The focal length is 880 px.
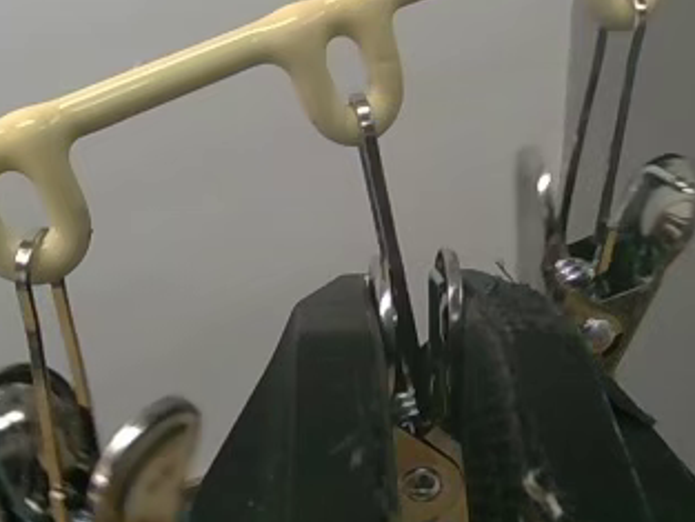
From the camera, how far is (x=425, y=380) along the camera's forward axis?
0.100m

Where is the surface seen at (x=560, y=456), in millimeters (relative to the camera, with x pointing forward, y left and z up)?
(68, -16, -15)

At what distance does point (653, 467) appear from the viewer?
6.8cm

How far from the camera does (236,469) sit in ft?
0.229

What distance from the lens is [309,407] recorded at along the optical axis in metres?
0.073

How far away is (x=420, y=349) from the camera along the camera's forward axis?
101 millimetres

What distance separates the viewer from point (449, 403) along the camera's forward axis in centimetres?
9.5

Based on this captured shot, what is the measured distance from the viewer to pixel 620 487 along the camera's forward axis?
0.066 m

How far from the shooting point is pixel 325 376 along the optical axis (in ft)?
0.253

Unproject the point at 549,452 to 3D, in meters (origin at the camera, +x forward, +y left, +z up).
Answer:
(0.068, -0.016, -0.015)

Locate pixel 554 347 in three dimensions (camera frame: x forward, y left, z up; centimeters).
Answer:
(8.0, -1.9, -0.8)

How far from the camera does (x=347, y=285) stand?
97 millimetres
